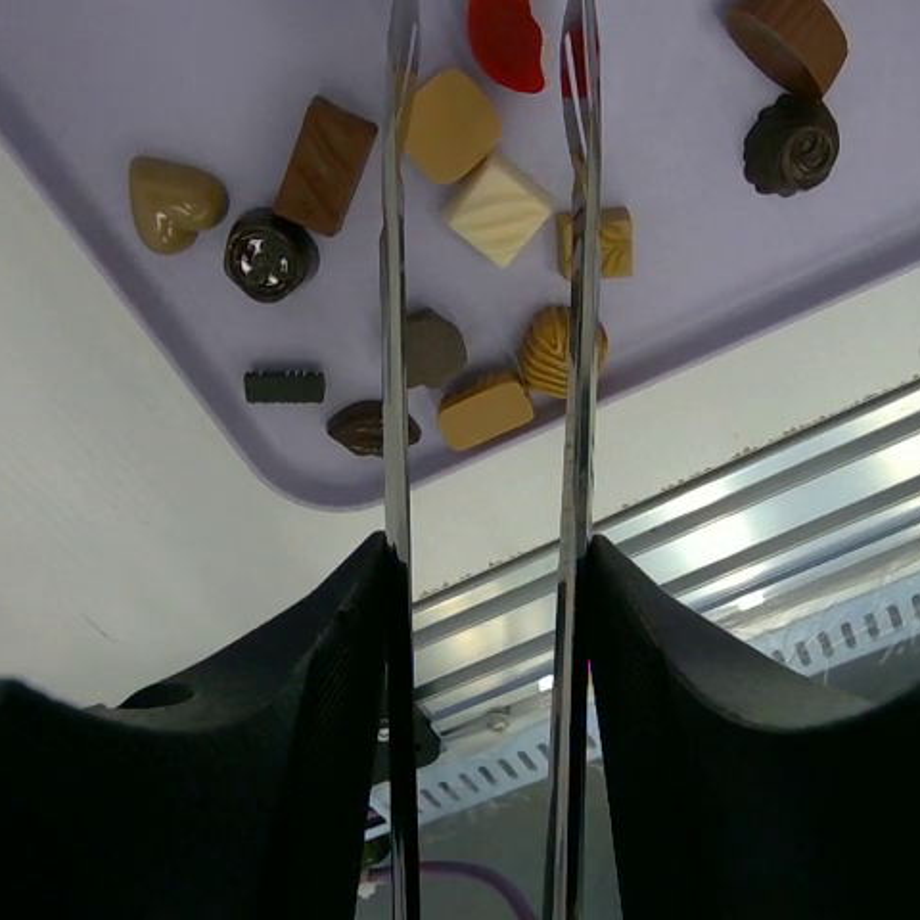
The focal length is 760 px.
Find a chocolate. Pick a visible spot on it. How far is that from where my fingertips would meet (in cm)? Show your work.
Where the fingertips would meet: at (487, 556), depth ~ 14.9 cm
Chocolate: at (794, 138), depth ~ 21.8 cm
Ahead = object depth - fingertip depth = 21.8 - 14.9 = 6.9 cm
Right of the fingertips ~ 8.8 cm
Down from the fingertips ~ -11.3 cm
Straight-line distance = sqrt(ahead**2 + right**2 + down**2) = sqrt(6.9**2 + 8.8**2 + (-11.3)**2) = 15.9 cm
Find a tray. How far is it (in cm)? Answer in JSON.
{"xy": [87, 85], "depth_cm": 21.4}
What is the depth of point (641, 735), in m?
0.085
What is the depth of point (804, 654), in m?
0.349
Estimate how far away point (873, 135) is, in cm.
23.4
